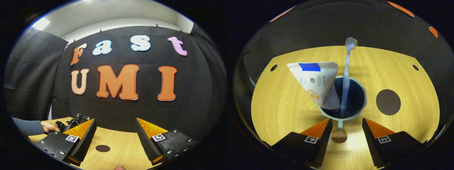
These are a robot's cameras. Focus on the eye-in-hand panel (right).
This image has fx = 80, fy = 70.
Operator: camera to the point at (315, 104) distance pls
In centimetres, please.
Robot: That's 19.8 centimetres.
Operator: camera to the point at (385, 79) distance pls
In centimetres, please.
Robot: That's 22.9 centimetres.
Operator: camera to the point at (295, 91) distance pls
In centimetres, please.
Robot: That's 22.3 centimetres.
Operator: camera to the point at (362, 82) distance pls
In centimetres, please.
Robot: That's 22.9 centimetres.
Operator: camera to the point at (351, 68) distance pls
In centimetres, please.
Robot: That's 26.8 centimetres.
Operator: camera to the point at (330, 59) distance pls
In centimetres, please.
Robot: That's 30.4 centimetres.
